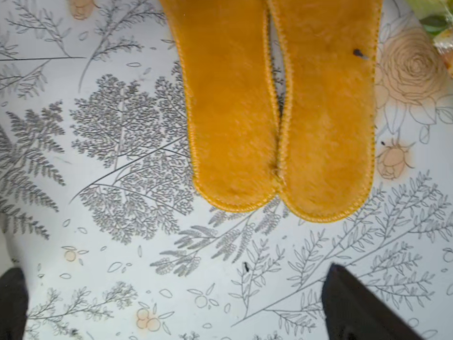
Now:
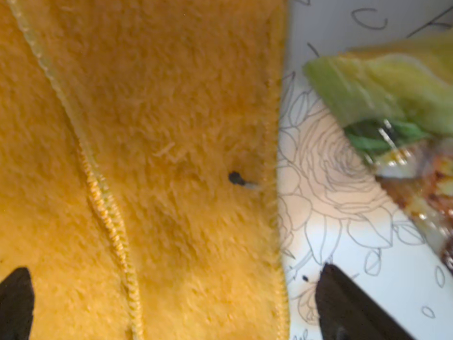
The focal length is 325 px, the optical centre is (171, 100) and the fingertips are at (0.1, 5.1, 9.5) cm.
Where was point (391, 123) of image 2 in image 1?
[442, 16]
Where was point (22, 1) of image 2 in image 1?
out of view
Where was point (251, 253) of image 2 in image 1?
[360, 103]
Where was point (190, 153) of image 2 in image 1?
[333, 38]
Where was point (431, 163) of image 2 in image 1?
out of view
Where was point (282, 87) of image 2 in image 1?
[377, 19]
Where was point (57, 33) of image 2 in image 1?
out of view
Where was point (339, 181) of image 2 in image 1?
[406, 78]
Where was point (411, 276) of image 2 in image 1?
[448, 146]
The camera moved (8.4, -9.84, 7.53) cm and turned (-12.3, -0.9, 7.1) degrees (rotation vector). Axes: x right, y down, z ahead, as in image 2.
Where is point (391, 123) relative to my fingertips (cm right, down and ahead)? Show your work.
In image 1: (442, 16)
Lens distortion: small
With the camera's turn undone = (442, 16) rotated by (12.3, 0.9, -7.1) degrees = (460, -104)
Disparity in y = -104 - 123 = -227 px
Pixels from centre = -104 - 100 = -204 px
Depth = (focal length · move down - pixels from centre · move ahead) / disparity = (325 · (-9.84) - (-204) · 7.53) / (-227) = (-3198 - (-1536.12)) / (-227) = -1661.88 / (-227) = 7.3 cm
Right of the camera = (x - centre x) · depth / focal length = (391 - 171) · 7.3 / 325 = 4.9 cm
Down from the camera = (y - centre y) · depth / focal length = (123 - 100) · 7.3 / 325 = 0.5 cm
Offset = (right, down, depth) - fingertips = (4.9, 0.5, 7.3) - (0.1, 5.1, 9.5) = (4.8, -4.6, -2.2) cm
Would the fingertips close on that exact spot? no
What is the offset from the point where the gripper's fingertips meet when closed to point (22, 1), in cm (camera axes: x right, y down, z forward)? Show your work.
In image 1: out of view, so can't triangulate
Estimated depth ≈ 9.4 cm
Right of the camera ≈ -4.3 cm
Down from the camera ≈ -2.7 cm
Offset = (right, down, depth) - fingertips = (-4.3, -2.7, 9.4) - (0.1, 5.1, 9.5) = (-4.4, -7.8, -0.1) cm
Would the fingertips close on that exact spot? no
